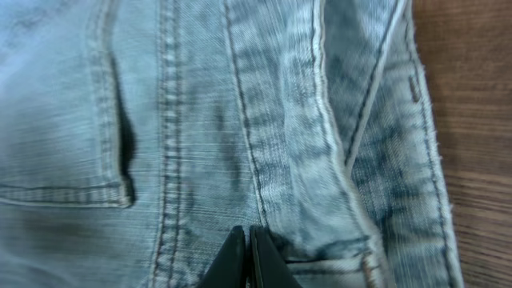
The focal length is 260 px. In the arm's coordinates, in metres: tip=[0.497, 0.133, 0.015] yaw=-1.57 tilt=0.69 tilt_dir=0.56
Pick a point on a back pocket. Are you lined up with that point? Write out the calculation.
Back pocket: pixel (61, 153)
Going straight down, the gripper lands at: (268, 230)
Error right in the picture ≈ -0.115 m
Error up in the picture ≈ 0.035 m
Picture right, in the arm's axes = (cos(yaw), sin(yaw)) = (cos(-1.57), sin(-1.57)) = (0.001, -1.000)
Picture up, in the arm's axes = (-sin(yaw), cos(yaw)) = (1.000, 0.001)
Move = error right × picture right + error up × picture up = -0.115 × (0.001, -1.000) + 0.035 × (1.000, 0.001) = (0.035, 0.115) m
Goal = tip + move = (0.497, 0.133) + (0.035, 0.115) = (0.532, 0.248) m
Distance to move = √(0.035² + 0.115²) = 0.120 m
Lined up (within 0.02 m)? 0.120 ≥ 0.02, so no
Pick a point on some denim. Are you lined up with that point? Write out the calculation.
Denim: pixel (206, 115)
Going straight down, the gripper lands at: (268, 230)
Error right in the picture ≈ -0.029 m
Error up in the picture ≈ 0.051 m
Picture right, in the arm's axes = (cos(yaw), sin(yaw)) = (cos(-1.57), sin(-1.57)) = (0.001, -1.000)
Picture up, in the arm's axes = (-sin(yaw), cos(yaw)) = (1.000, 0.001)
Move = error right × picture right + error up × picture up = -0.029 × (0.001, -1.000) + 0.051 × (1.000, 0.001) = (0.051, 0.029) m
Goal = tip + move = (0.497, 0.133) + (0.051, 0.029) = (0.548, 0.162) m
Distance to move = √(0.051² + 0.029²) = 0.059 m
Lined up (within 0.02 m)? 0.059 ≥ 0.02, so no
